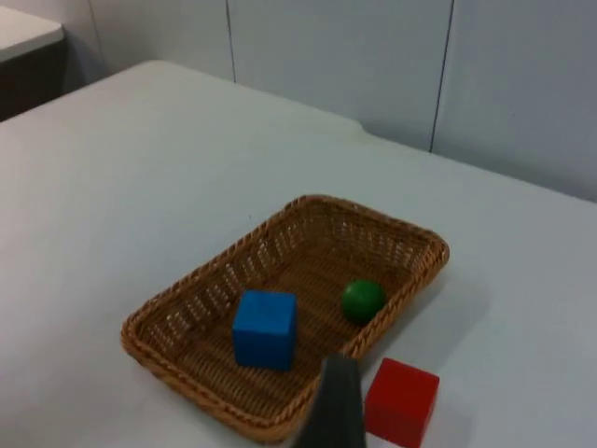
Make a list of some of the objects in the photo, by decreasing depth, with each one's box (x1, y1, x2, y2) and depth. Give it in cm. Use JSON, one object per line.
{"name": "brown wicker basket", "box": [121, 196, 449, 442], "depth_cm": 66.1}
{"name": "green ball", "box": [341, 280, 385, 325], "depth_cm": 54.2}
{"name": "blue cube", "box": [232, 290, 297, 371], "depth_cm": 49.9}
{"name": "red cube", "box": [365, 358, 439, 448], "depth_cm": 45.5}

